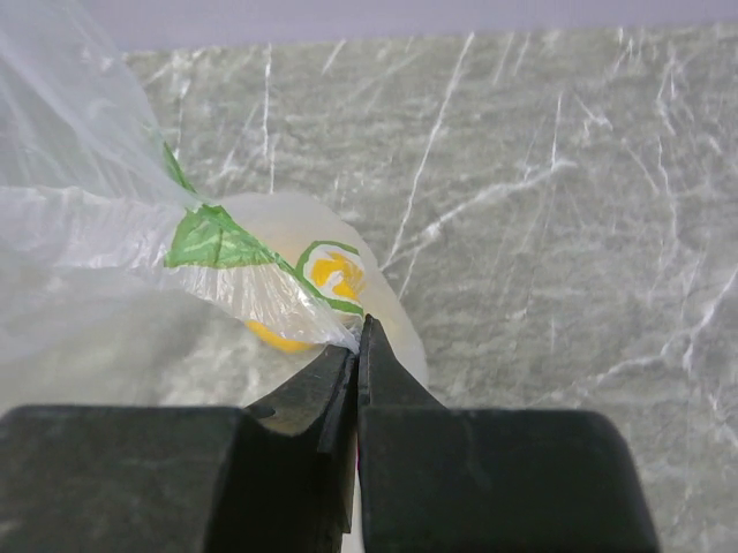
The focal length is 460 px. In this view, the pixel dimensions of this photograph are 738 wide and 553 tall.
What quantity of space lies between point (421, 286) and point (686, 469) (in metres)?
0.221

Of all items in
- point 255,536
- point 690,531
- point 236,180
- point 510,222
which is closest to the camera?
point 255,536

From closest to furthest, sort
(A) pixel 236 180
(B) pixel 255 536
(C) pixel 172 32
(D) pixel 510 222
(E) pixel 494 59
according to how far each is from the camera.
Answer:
(B) pixel 255 536, (D) pixel 510 222, (A) pixel 236 180, (E) pixel 494 59, (C) pixel 172 32

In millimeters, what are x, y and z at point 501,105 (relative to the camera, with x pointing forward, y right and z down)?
(461, 126, -173)

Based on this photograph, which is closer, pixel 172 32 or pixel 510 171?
pixel 510 171

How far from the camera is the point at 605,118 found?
0.439 meters

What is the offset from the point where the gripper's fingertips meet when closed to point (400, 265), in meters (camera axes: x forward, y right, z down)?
(0.239, 0.025, -0.026)

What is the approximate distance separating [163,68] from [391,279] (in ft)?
1.340

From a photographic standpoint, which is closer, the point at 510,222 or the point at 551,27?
the point at 510,222

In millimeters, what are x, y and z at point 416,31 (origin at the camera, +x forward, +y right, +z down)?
(523, 45, -282)

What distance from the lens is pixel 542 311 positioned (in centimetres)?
35.6

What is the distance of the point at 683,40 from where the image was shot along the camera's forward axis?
0.477m

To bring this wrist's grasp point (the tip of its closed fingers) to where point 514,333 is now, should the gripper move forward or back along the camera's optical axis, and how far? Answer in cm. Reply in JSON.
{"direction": "forward", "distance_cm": 20.1}

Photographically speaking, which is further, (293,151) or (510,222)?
(293,151)

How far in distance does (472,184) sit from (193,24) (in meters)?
0.395

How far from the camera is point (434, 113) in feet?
1.526

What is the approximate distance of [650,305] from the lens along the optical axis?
13.72 inches

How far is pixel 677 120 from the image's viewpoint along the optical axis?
0.429 m

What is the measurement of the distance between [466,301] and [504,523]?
34.4 cm

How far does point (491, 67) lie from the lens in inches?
19.19

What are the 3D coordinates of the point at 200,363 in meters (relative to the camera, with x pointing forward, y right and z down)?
(0.366, -0.144, 0.072)

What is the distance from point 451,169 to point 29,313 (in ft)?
1.133

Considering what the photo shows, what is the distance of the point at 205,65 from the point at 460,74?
30.4 cm

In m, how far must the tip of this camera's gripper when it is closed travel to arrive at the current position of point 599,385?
0.250

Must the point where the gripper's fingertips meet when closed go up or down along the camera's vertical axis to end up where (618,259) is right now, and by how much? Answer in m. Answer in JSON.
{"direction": "up", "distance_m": 0.030}

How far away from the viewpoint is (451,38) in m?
0.517

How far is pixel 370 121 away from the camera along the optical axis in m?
0.469
